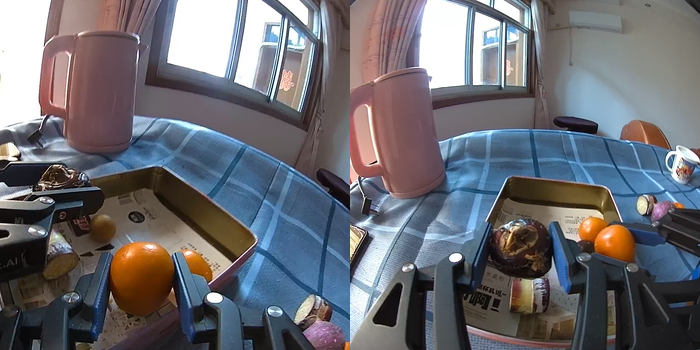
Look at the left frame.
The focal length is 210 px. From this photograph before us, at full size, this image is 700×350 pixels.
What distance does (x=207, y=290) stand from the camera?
0.261 feet

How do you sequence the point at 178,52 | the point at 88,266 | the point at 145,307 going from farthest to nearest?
the point at 178,52 > the point at 88,266 > the point at 145,307

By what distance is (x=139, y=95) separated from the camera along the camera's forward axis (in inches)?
41.82

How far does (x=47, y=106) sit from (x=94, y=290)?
37.1 centimetres

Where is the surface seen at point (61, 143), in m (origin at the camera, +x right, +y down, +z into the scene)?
(-0.221, -0.069, 0.362)

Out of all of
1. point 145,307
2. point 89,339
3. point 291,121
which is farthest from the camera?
point 291,121

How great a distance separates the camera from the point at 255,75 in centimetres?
145.9

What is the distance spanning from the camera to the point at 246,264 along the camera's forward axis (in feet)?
0.647

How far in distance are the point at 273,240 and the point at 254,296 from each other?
95 millimetres

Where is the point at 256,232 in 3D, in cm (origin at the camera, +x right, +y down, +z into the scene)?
(10.7, 6.9, 24.4)

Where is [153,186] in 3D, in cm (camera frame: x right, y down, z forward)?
(-2.7, 1.4, 26.2)

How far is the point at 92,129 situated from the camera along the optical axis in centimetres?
34.2

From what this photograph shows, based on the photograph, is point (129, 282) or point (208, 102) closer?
point (129, 282)

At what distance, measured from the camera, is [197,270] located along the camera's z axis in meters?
0.135

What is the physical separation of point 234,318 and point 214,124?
1396 millimetres

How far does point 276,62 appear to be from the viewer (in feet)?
4.727

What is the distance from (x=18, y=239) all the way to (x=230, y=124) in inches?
59.54

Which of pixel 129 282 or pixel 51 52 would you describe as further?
pixel 51 52

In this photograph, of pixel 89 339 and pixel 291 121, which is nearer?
pixel 89 339

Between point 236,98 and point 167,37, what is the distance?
0.627 meters

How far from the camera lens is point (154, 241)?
0.650 ft

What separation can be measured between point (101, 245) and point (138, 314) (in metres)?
0.105

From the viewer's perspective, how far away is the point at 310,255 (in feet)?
0.760
